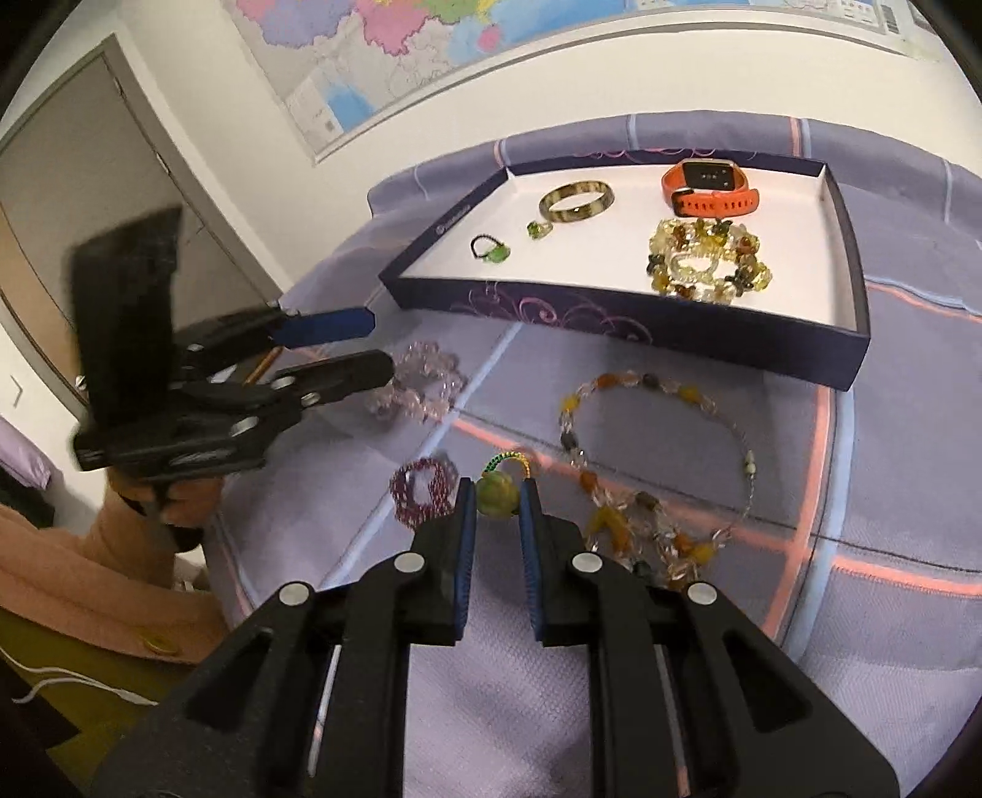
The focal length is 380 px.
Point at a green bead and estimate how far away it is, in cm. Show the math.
Location: (496, 491)
Opposite edges: (497, 471), (497, 518)
Span in the image = 518 - 471 = 47 px
Real span: about 1.7 cm
Distance from the camera = focal length * real span / span in the image = 380 * 1.7 / 47 = 13.7 cm
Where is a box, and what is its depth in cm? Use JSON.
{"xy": [574, 272], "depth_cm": 21.9}
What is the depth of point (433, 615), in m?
0.065
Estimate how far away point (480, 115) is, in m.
0.382
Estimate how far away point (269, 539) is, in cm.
18.3
